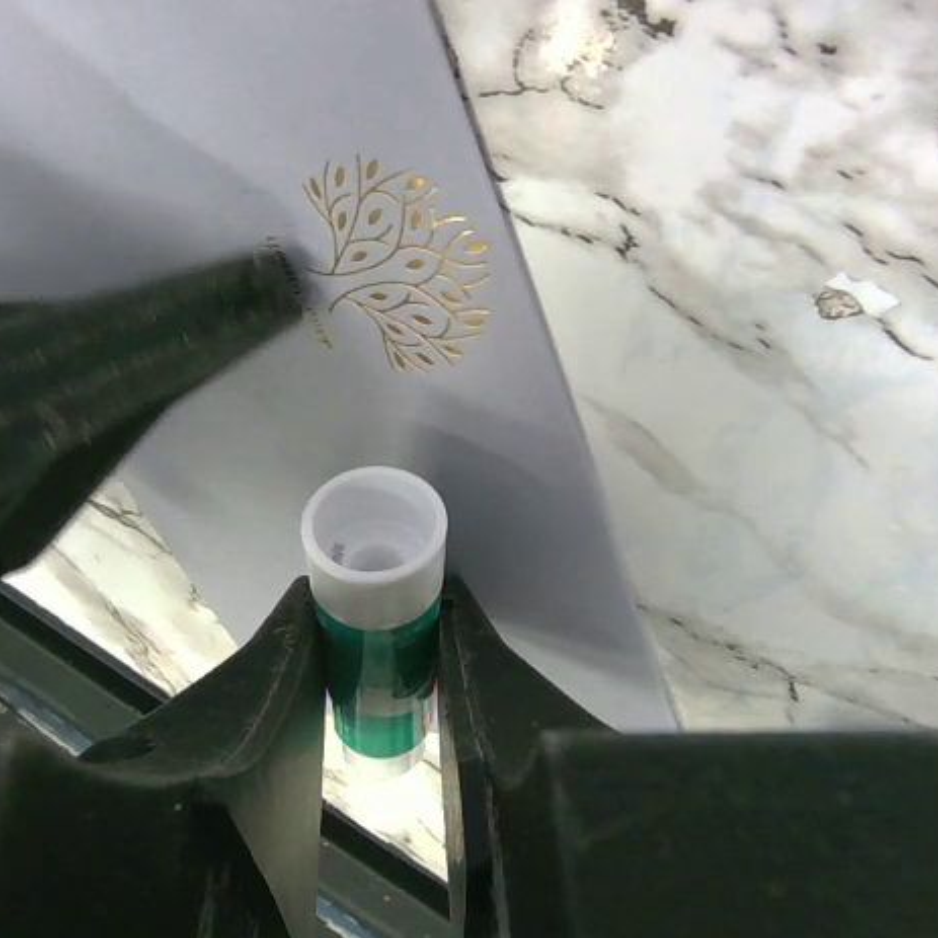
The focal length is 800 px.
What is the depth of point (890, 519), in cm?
10.1
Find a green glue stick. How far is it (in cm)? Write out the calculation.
Pixel: (377, 521)
Opposite edges: (321, 621), (436, 621)
Apparent size = 436 - 321 = 115 px
Real size ~ 1.7 cm
Depth = focal length * real size / apparent size = 800 * 1.7 / 115 = 11.8 cm
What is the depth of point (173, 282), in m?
0.105
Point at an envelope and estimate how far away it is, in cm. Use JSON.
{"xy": [94, 142], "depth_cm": 12.0}
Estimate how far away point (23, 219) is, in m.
0.138
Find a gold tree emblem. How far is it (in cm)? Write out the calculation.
Pixel: (408, 262)
Opposite edges: (311, 181), (475, 338)
Apparent size = sqrt((475 - 311)**2 + (338 - 181)**2) = 227 px
Real size ~ 3.1 cm
Depth = focal length * real size / apparent size = 800 * 3.1 / 227 = 10.9 cm
